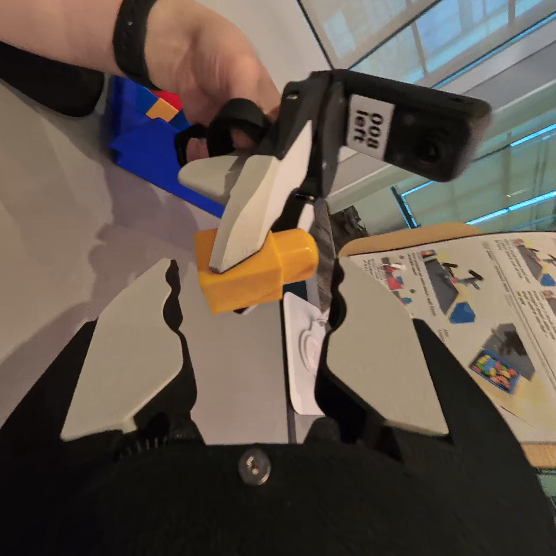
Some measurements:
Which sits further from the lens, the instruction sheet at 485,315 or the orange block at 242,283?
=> The instruction sheet.
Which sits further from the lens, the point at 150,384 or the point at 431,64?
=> The point at 431,64.
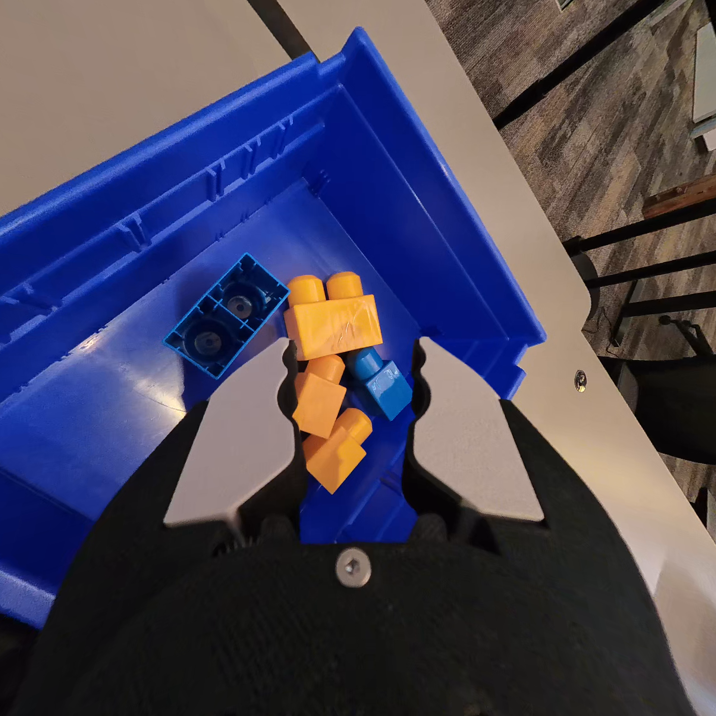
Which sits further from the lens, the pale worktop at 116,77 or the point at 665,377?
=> The point at 665,377.
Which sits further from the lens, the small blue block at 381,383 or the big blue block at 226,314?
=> The small blue block.
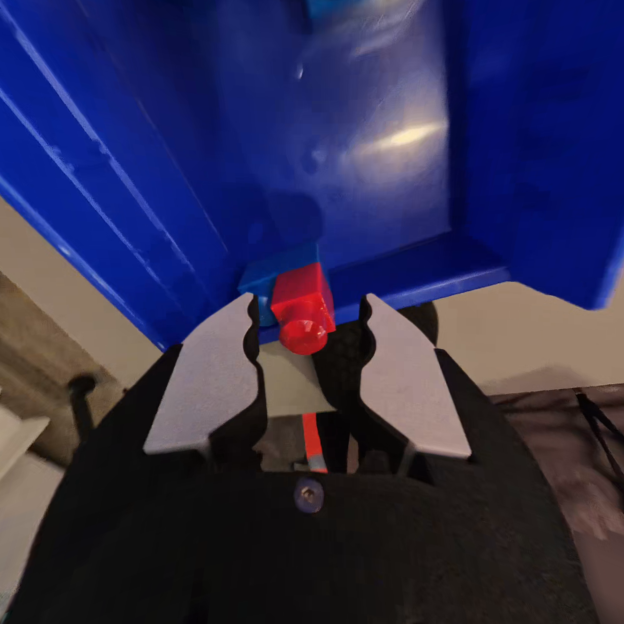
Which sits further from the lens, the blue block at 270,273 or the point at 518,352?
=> The point at 518,352.
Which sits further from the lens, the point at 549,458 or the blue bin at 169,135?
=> The point at 549,458.
